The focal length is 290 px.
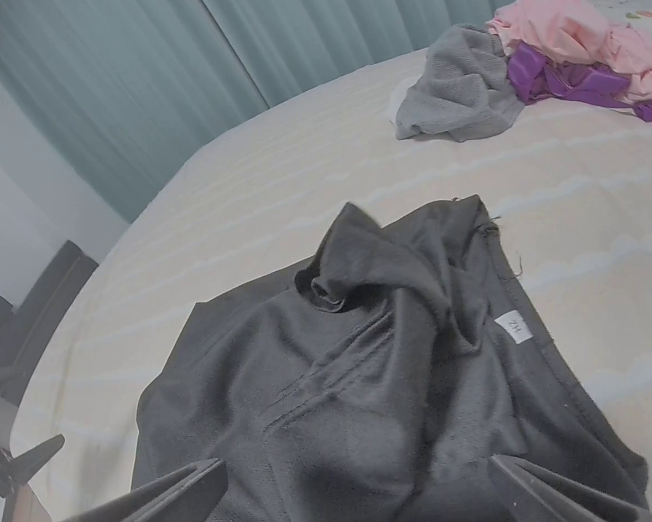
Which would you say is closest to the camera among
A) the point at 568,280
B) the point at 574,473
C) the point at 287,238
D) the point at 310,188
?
the point at 574,473

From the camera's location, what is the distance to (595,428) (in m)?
0.08

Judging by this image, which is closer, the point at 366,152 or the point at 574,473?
the point at 574,473

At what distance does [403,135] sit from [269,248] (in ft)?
0.73

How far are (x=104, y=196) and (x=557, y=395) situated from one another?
2.81m

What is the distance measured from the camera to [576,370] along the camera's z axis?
0.346 feet

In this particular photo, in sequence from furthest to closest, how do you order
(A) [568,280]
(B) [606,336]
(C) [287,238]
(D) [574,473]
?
1. (C) [287,238]
2. (A) [568,280]
3. (B) [606,336]
4. (D) [574,473]

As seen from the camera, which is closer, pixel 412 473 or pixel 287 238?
pixel 412 473

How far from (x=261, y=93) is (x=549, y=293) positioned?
1.66 m

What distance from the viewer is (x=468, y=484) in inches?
3.50

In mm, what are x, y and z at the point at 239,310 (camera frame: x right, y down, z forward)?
(-75, 40, 240)

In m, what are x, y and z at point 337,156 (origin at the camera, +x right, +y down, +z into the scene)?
(0.015, -0.152, 0.415)

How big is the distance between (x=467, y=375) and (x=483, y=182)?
0.19 metres

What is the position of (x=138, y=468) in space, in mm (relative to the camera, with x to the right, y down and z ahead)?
(-164, 163, 176)

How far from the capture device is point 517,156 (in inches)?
9.59

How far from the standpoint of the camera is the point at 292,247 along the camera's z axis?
293 mm

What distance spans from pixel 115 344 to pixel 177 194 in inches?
23.07

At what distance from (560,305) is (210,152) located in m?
1.23

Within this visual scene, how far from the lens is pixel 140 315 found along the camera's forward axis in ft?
1.24

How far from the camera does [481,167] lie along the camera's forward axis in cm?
25.3

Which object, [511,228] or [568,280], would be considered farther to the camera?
[511,228]

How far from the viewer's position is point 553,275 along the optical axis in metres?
0.15

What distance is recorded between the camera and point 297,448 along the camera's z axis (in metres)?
0.11
